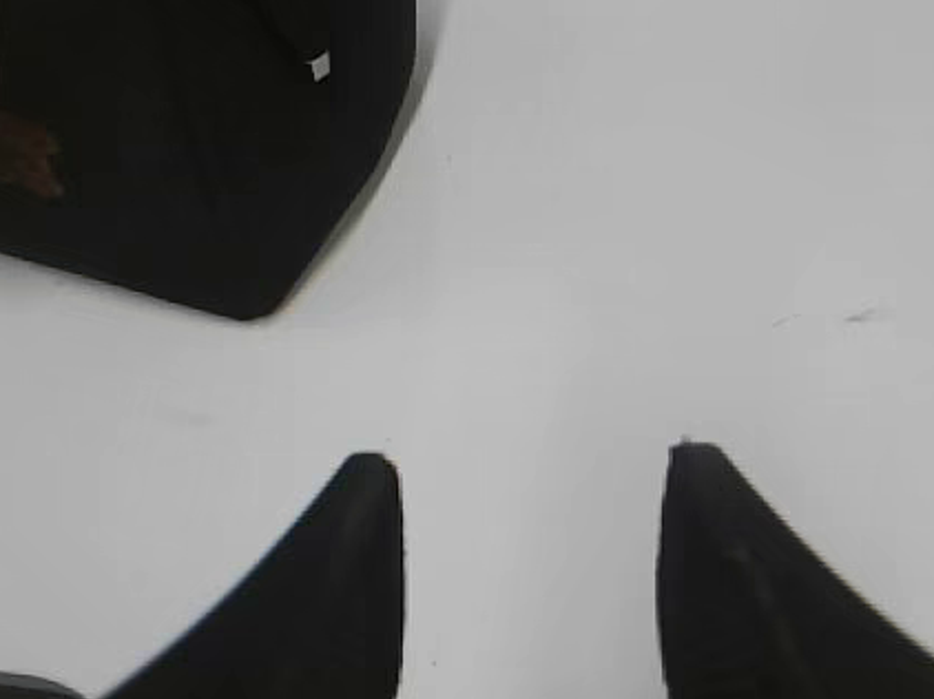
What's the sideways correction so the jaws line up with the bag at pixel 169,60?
0.102 metres to the left, approximately.
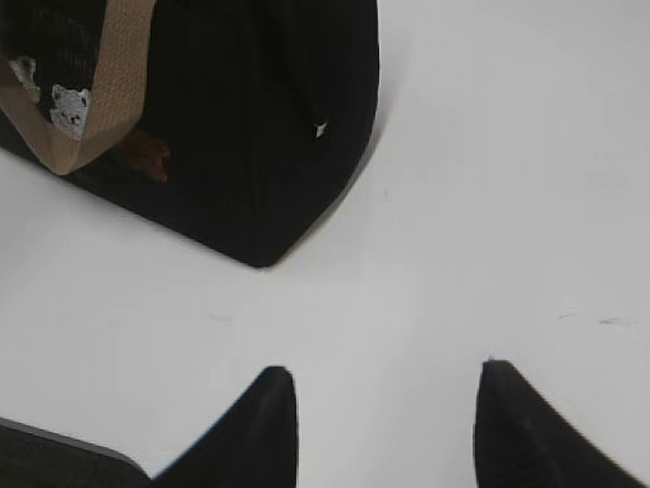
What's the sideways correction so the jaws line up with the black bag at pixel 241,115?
0.071 metres to the left, approximately.
